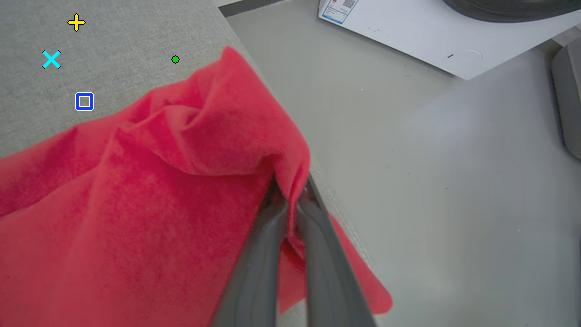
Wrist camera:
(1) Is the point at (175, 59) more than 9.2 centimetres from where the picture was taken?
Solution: yep
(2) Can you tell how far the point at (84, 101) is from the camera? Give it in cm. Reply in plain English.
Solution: The depth is 14.2 centimetres.
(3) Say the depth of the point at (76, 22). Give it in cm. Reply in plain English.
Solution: 15.4 centimetres or so.
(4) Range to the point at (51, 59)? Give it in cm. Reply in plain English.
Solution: Estimated at 14.1 centimetres.
